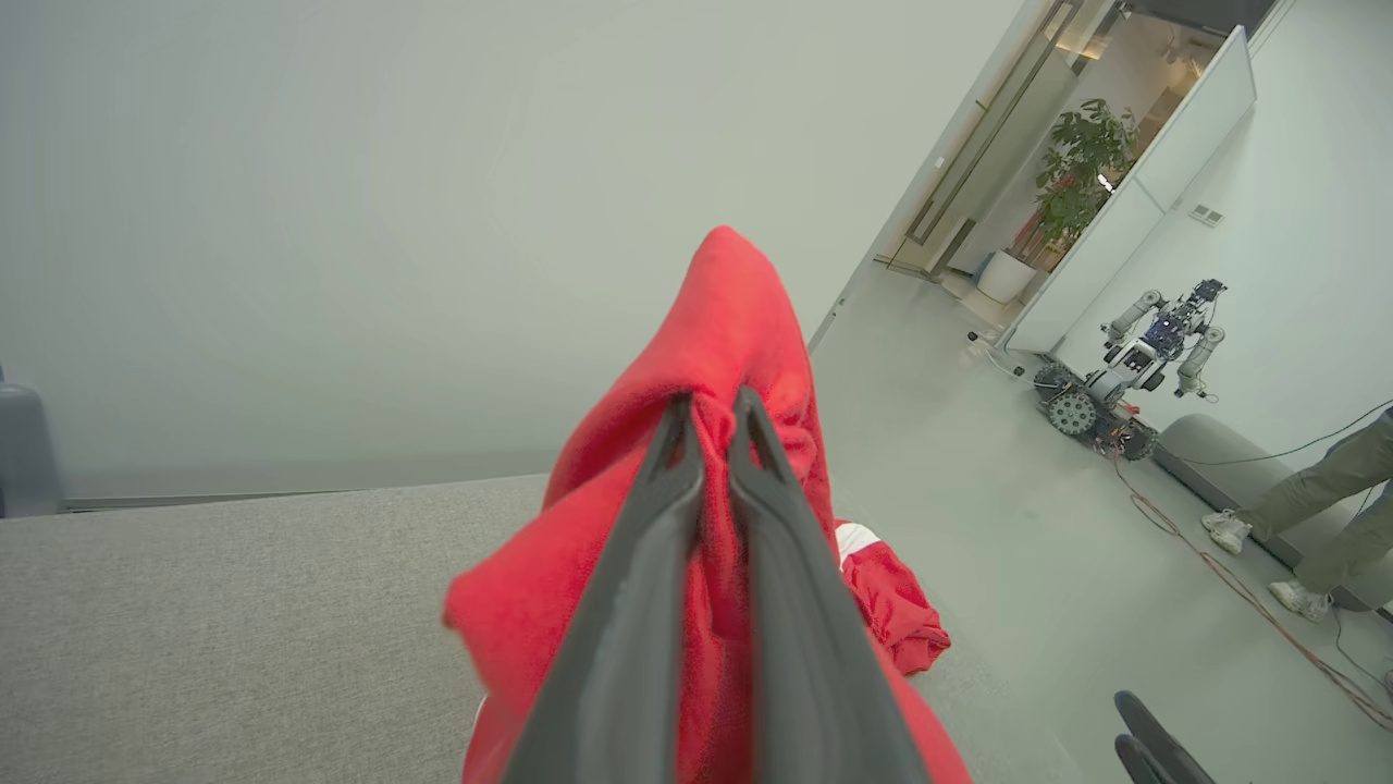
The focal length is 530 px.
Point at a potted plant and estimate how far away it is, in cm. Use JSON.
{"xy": [1077, 151], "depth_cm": 351.8}
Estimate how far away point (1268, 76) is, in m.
2.465
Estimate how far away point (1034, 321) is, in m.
3.083
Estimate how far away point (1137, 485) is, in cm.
247.8
